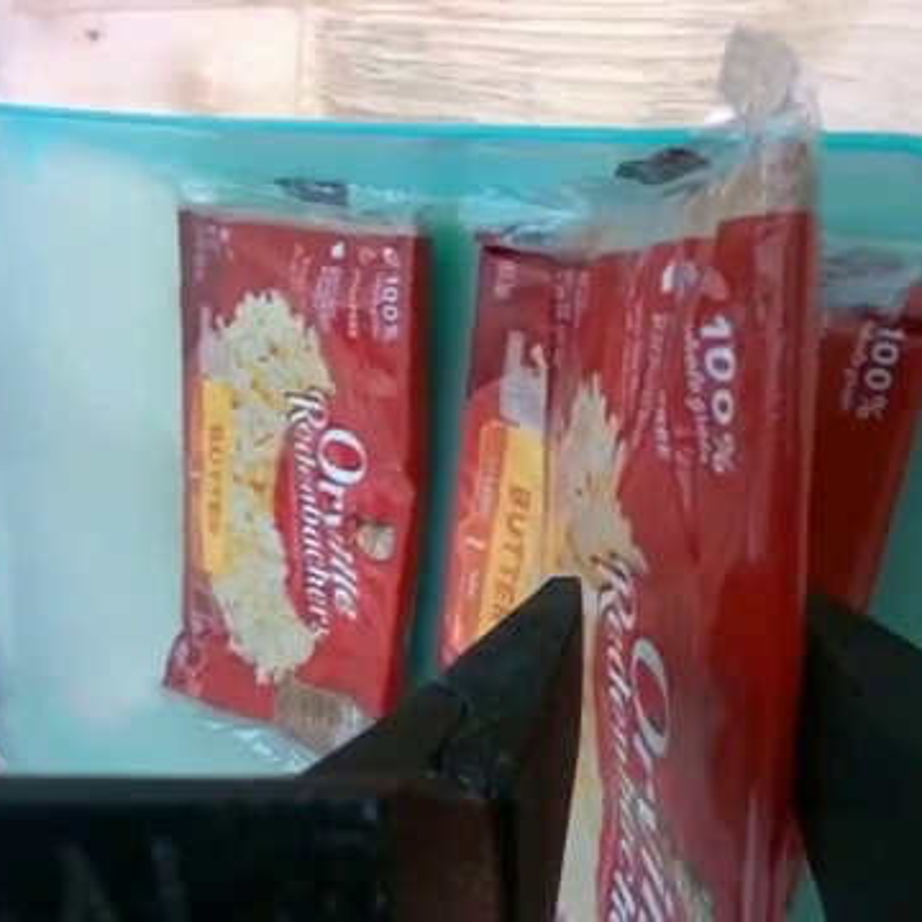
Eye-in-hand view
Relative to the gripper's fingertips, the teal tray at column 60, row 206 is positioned 20.5 cm to the left, 3.9 cm up and 22.3 cm forward.
